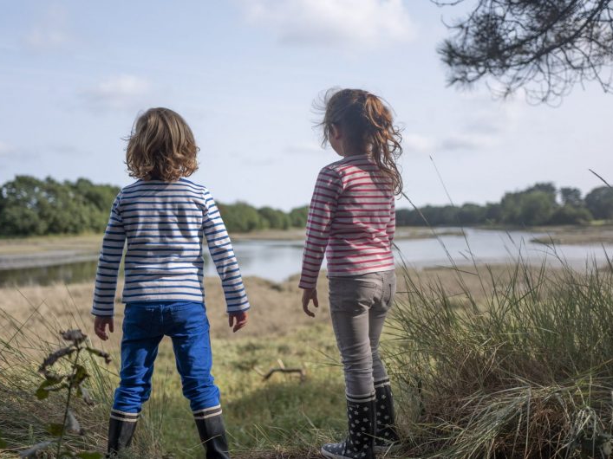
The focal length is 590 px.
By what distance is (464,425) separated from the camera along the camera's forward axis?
105 inches

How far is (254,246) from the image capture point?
5201cm

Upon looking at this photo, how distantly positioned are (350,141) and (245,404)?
3565mm

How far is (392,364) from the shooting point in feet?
10.7

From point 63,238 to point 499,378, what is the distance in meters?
49.7

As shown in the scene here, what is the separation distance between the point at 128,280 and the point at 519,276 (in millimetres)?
2192

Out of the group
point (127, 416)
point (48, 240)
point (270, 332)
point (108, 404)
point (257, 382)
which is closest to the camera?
point (127, 416)

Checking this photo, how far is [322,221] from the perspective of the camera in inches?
102

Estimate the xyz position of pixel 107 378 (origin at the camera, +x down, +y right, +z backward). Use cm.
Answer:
(83, -110, -323)

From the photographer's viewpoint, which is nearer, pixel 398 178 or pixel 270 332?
pixel 398 178

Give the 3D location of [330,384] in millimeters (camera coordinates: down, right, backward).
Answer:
(1576, 243, -6043)

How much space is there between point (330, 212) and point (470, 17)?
564cm

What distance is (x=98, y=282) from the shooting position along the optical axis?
2.72m

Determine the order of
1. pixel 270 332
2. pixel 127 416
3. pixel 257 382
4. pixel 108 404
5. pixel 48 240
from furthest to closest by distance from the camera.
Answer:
pixel 48 240 > pixel 270 332 > pixel 257 382 > pixel 108 404 > pixel 127 416

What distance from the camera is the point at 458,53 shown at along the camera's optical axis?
299 inches

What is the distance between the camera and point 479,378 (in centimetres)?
273

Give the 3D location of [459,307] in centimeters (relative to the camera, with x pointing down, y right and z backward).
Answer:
(43, 84, -332)

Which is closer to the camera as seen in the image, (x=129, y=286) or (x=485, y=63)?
(x=129, y=286)

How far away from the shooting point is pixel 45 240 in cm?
4600

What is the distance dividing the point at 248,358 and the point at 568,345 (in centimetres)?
510

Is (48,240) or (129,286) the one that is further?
(48,240)

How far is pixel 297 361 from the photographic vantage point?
7.17 metres

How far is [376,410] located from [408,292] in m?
0.59
